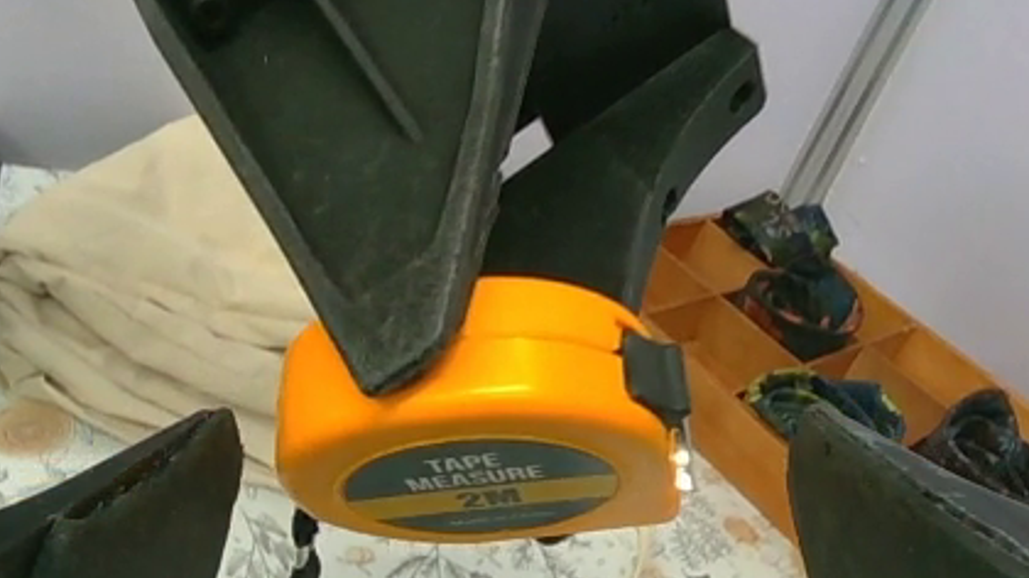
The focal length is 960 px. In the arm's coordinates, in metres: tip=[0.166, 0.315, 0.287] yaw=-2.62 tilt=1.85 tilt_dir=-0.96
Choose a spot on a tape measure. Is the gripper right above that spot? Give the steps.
Tape measure: pixel (545, 424)
Going straight down, the gripper lands at: (508, 432)
Error right in the image ≈ -0.001 m
Error up in the image ≈ -0.019 m
Image right, in the arm's axes = (cos(yaw), sin(yaw)) = (cos(-2.62), sin(-2.62)) = (-0.867, -0.498)
Image up, in the arm's axes = (-sin(yaw), cos(yaw)) = (0.498, -0.867)
Move = error right × image right + error up × image up = -0.001 × (-0.867, -0.498) + (-0.019) × (0.498, -0.867) = (-0.009, 0.017) m
Goal = tip + move = (0.166, 0.315) + (-0.009, 0.017) = (0.157, 0.332) m
Distance to move = √((-0.009)² + 0.017²) = 0.019 m
Lined up (within 0.02 m)? 0.019 < 0.02, so yes
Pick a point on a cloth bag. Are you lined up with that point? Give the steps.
Cloth bag: pixel (143, 300)
Going straight down, the gripper lands at: (508, 432)
Error right in the image ≈ -0.144 m
Error up in the image ≈ 0.327 m
Image right, in the arm's axes = (cos(yaw), sin(yaw)) = (cos(-2.62), sin(-2.62)) = (-0.867, -0.498)
Image up, in the arm's axes = (-sin(yaw), cos(yaw)) = (0.498, -0.867)
Move = error right × image right + error up × image up = -0.144 × (-0.867, -0.498) + 0.327 × (0.498, -0.867) = (0.288, -0.212) m
Goal = tip + move = (0.166, 0.315) + (0.288, -0.212) = (0.454, 0.103) m
Distance to move = √(0.288² + (-0.212)²) = 0.358 m
Lined up (within 0.02 m)? 0.358 ≥ 0.02, so no
